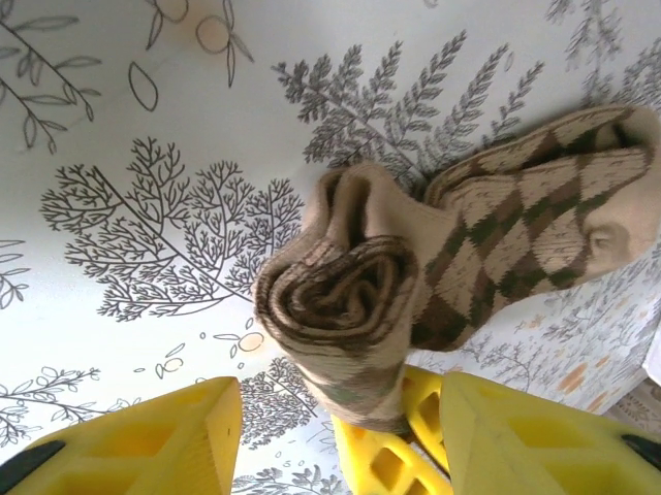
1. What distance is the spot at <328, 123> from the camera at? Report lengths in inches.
4.1
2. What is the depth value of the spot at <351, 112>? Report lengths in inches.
4.2
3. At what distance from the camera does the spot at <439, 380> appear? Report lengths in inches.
5.6
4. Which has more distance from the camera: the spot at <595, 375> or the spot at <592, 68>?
spot at <595, 375>
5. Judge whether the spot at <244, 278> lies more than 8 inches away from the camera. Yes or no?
No
